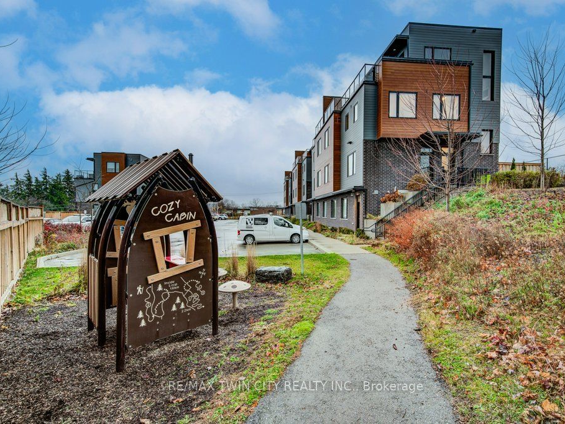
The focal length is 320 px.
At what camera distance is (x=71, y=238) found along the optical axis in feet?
56.6

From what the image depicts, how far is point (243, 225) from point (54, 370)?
14.1m

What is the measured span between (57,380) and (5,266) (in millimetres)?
4372

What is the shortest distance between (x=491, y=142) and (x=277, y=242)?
47.9 feet

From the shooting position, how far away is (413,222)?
11201 mm

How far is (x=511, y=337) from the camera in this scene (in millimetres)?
4158

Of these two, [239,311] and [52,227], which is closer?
[239,311]

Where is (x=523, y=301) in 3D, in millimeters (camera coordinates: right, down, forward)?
(3715, 1384, 4780)

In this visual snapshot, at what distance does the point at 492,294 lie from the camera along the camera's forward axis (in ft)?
17.8

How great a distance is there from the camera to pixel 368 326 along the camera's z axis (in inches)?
213

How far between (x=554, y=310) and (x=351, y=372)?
9.85 feet

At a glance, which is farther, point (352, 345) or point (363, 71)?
point (363, 71)

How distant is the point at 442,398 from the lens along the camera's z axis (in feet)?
11.0

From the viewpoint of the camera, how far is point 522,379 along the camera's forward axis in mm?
3284

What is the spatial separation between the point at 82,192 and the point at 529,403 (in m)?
38.2

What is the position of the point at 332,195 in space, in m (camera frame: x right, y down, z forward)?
(4.09, -1.32, 25.68)

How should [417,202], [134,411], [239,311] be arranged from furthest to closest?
[417,202], [239,311], [134,411]

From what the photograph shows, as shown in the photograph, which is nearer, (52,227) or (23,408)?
(23,408)

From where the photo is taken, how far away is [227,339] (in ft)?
16.3

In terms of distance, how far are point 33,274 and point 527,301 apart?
11989mm

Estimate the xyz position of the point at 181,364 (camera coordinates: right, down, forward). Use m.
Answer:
(-1.31, 1.99, 4.26)

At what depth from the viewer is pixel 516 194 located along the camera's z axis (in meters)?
11.9

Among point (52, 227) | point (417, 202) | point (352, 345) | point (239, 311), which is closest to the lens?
point (352, 345)
